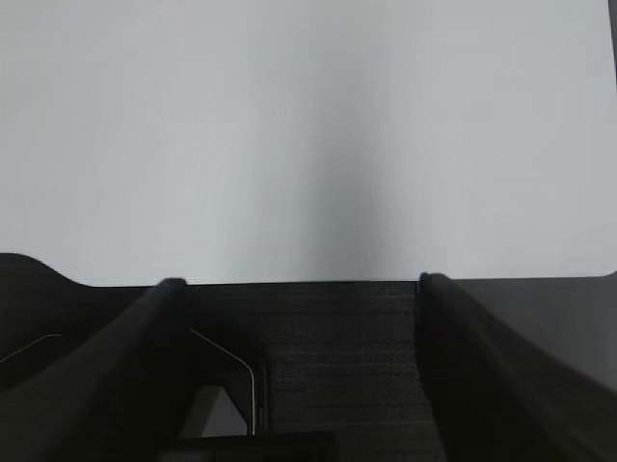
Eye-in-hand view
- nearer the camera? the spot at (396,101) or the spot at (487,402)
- the spot at (487,402)
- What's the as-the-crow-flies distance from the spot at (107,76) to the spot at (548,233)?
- 35.0cm
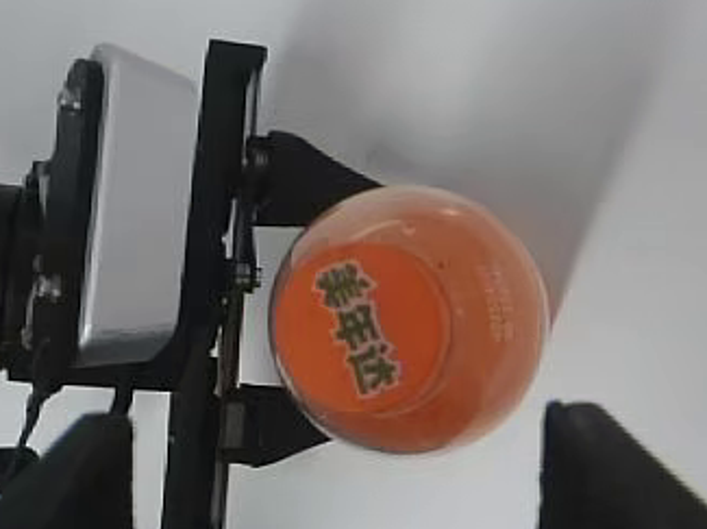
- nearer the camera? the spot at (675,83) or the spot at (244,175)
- the spot at (244,175)
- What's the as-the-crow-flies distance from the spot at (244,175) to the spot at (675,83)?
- 17.3cm
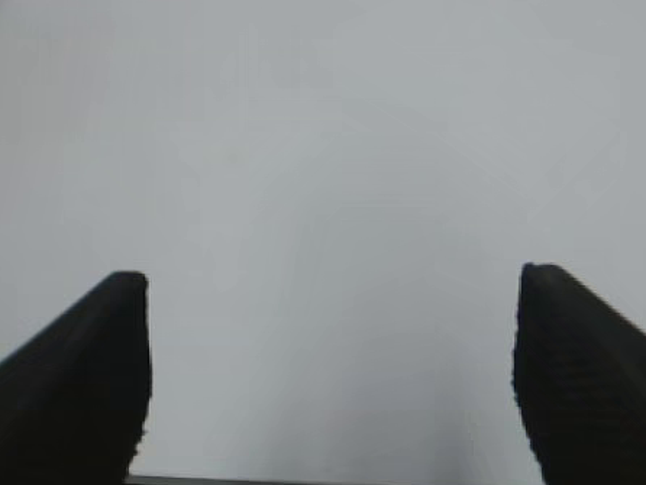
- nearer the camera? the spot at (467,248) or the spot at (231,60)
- the spot at (467,248)
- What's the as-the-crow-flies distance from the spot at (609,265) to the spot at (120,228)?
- 28.1cm
